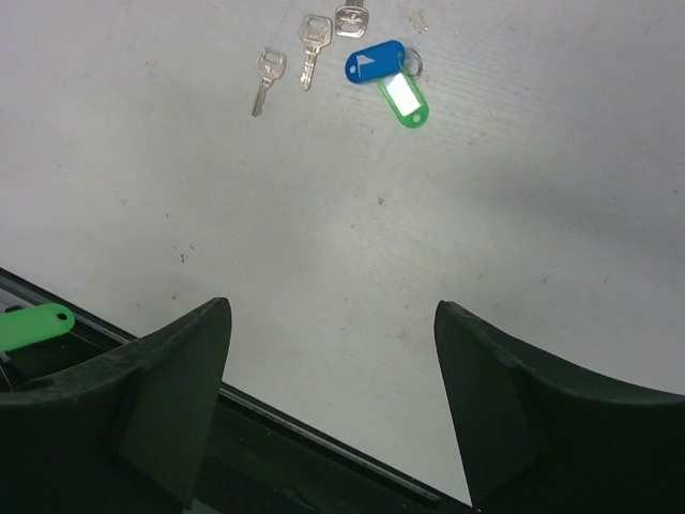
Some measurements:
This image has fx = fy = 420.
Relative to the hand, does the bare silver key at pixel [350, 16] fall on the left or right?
right
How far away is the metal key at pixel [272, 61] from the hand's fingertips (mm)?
252
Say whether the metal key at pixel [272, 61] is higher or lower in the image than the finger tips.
higher
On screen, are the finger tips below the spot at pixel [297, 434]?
no
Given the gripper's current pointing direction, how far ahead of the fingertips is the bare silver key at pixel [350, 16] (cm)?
24.4
